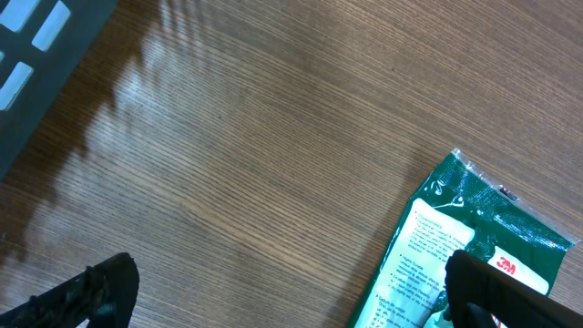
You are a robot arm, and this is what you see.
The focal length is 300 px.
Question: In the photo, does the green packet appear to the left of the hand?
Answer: no

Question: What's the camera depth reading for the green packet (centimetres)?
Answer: roughly 22.8cm

